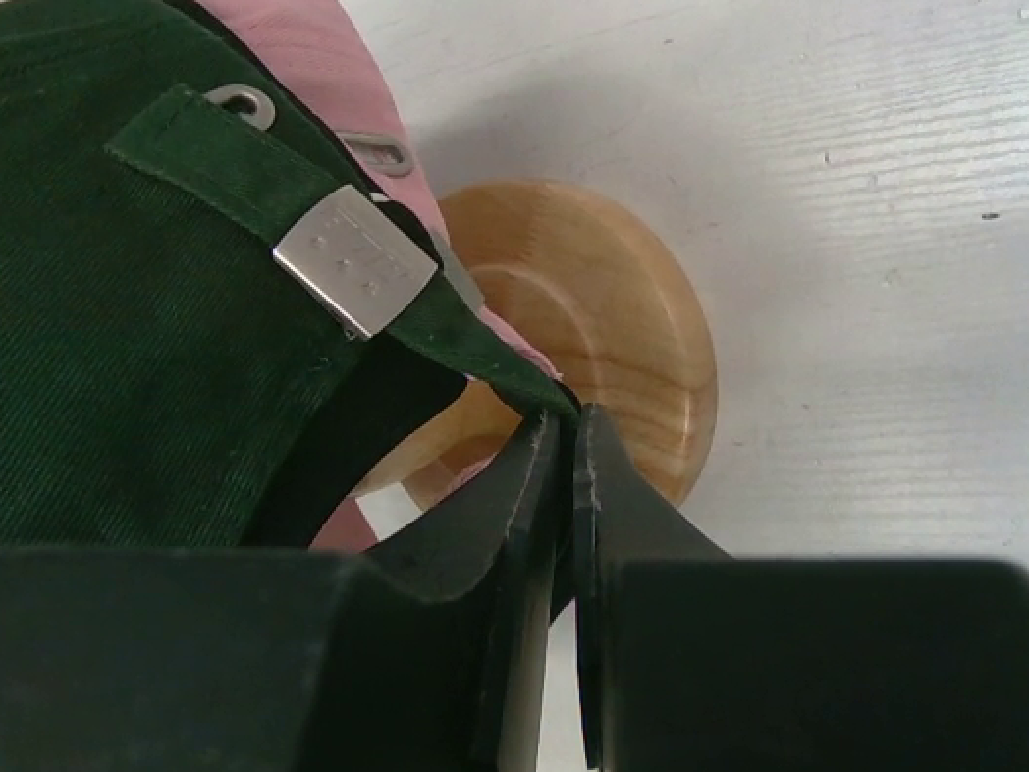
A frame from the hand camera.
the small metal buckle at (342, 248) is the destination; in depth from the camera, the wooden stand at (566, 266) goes closer
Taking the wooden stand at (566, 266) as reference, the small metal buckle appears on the left side in the photo.
